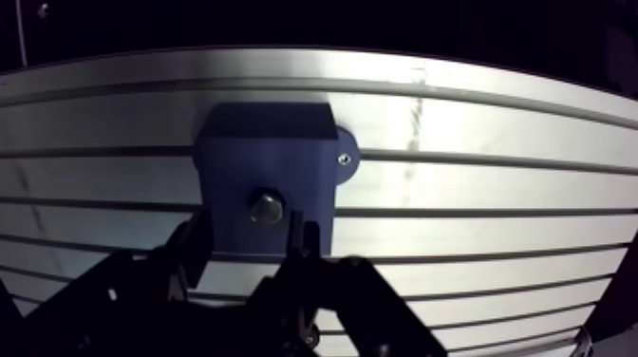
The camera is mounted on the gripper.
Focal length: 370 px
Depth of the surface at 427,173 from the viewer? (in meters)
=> roughly 0.271 meters
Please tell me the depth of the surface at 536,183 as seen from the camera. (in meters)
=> roughly 0.279 meters
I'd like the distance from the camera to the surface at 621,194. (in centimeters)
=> roughly 28.9 centimeters
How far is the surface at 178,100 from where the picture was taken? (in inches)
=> roughly 9.4 inches
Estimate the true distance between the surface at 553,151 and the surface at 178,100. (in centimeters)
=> roughly 30.4 centimeters
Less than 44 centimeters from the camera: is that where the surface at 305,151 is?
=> yes
